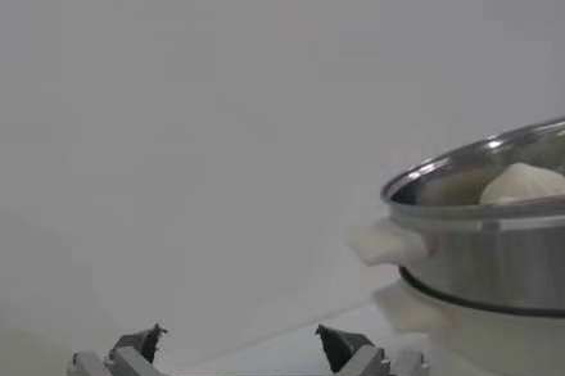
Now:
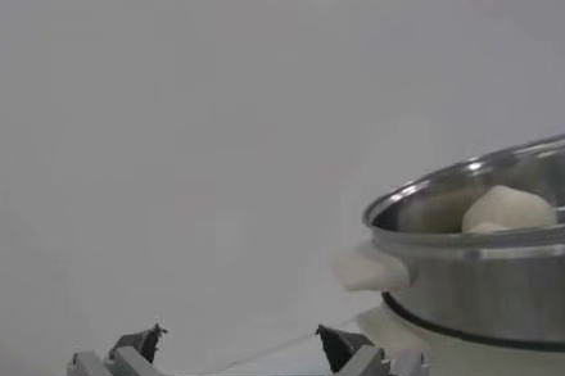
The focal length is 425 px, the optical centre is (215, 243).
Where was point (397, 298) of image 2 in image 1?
[414, 273]
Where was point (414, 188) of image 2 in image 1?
[432, 166]
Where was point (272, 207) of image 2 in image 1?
[288, 188]
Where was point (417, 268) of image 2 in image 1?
[436, 241]
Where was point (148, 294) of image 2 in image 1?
[164, 275]
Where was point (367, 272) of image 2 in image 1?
[386, 247]
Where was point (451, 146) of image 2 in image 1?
[468, 127]
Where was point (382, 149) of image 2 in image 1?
[398, 130]
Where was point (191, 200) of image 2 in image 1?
[207, 182]
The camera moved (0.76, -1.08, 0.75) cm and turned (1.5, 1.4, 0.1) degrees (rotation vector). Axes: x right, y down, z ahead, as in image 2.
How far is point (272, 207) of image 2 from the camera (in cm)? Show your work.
Match in image 1: (288, 188)
Lens distortion: small
Corrected for the turn = (288, 188) rotated by (-1.5, -1.4, -0.1) degrees = (277, 199)
Shift in y = 199 - 207 = -8 px, too small to triangulate
Depth by eye ≈ 63.3 cm
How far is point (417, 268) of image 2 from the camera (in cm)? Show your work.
Match in image 1: (436, 241)
Lens distortion: small
Corrected for the turn = (436, 241) rotated by (-1.5, -1.4, -0.1) degrees = (423, 252)
Shift in y = 252 - 268 = -16 px
Pixels from centre = 252 - 243 = 9 px
Depth = (focal length · move down - pixels from centre · move ahead) / shift = (425 · (-1.08) - 9 · 0.75) / (-16) = (-459 - 6.75) / (-16) = -465.75 / (-16) = 29.1 cm
